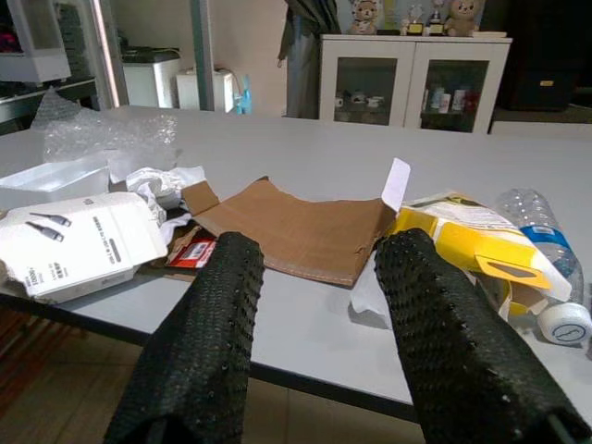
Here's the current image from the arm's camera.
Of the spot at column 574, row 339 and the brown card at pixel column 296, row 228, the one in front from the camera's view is the spot at column 574, row 339.
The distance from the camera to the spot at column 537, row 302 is 24.1 centimeters.
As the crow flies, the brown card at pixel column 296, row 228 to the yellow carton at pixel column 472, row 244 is 18.7 centimeters.
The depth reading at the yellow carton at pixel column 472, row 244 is 24.0 centimeters.
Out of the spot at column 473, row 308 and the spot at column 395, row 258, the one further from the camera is the spot at column 395, row 258.
